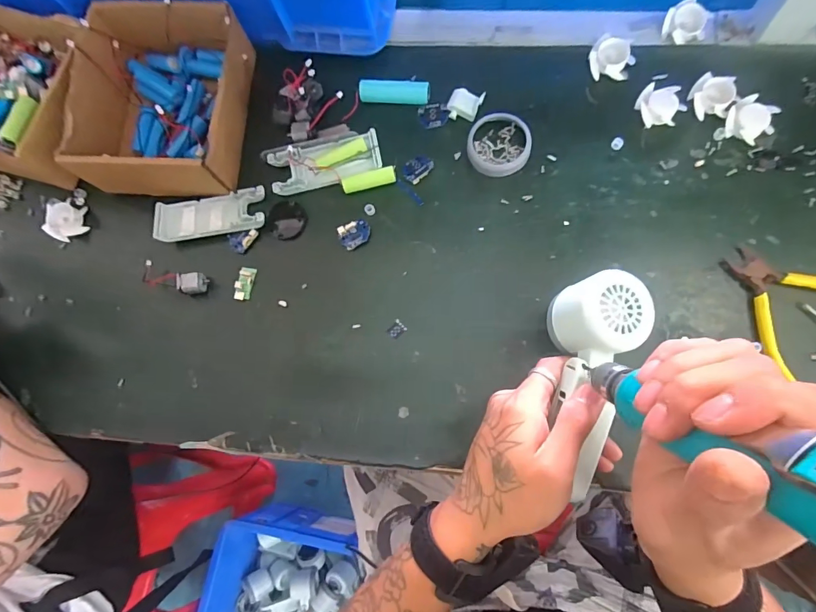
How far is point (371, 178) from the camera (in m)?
0.382
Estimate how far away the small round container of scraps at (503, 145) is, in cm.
38.6
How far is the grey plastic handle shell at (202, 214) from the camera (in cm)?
39.3
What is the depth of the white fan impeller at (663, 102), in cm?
37.6
